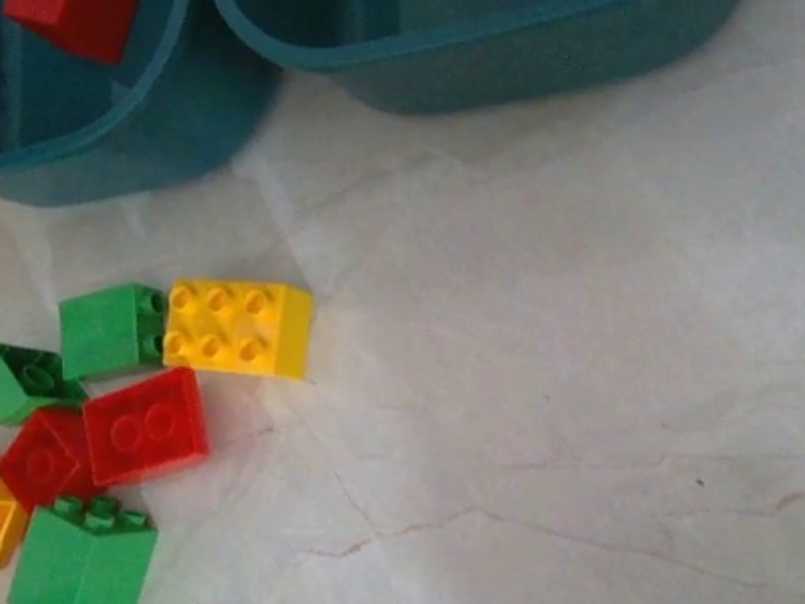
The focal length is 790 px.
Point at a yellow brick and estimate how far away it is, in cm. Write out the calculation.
Position in the image: (228, 327)
Edge pixels: (170, 320), (308, 333)
Apparent span = √((308 − 170)² + (333 − 320)²) = 139 px
True span ≈ 5.0 cm
Depth = focal length × true span / apparent span = 790 × 5.0 / 139 = 28.4 cm
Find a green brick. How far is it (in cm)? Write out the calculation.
Position in the image: (85, 554)
Edge pixels: (23, 549), (141, 583)
Apparent span = √((141 − 23)² + (583 − 549)²) = 123 px
True span ≈ 4.3 cm
Depth = focal length × true span / apparent span = 790 × 4.3 / 123 = 27.6 cm
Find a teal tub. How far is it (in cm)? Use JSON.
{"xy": [572, 31], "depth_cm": 20.0}
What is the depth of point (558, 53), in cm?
21.4
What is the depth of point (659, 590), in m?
0.233
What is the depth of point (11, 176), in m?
0.263
